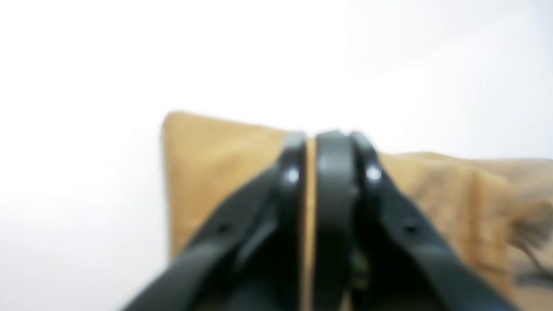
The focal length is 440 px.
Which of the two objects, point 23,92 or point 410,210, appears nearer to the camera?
point 410,210

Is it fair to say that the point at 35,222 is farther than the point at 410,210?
Yes

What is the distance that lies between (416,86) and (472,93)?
76mm

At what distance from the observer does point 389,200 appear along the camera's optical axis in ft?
0.299

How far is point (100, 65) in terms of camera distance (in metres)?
0.198

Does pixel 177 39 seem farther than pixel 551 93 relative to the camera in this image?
No

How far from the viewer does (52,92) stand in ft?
0.601

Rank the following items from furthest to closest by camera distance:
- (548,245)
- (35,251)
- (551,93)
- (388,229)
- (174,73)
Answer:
(551,93) > (548,245) > (174,73) > (35,251) > (388,229)

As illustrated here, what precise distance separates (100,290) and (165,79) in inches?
3.87

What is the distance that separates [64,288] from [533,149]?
398 mm

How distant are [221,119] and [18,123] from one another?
0.266 ft

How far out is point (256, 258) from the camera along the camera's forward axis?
8.6 cm

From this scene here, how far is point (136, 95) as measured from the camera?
20.1 centimetres

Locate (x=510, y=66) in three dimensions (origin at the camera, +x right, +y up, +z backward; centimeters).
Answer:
(23.9, 9.0, -43.4)

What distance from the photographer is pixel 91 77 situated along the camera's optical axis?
195 mm

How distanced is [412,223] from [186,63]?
6.49 inches

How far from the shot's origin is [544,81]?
18.18 inches

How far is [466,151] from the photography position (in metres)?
0.336

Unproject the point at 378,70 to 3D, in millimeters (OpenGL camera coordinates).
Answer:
(74, 60, -314)

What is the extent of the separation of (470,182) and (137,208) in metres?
0.190

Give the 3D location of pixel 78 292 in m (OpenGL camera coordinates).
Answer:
(-0.069, -0.049, -0.157)

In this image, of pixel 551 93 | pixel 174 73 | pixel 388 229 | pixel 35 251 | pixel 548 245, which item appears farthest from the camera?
pixel 551 93

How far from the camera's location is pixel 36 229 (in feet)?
0.525
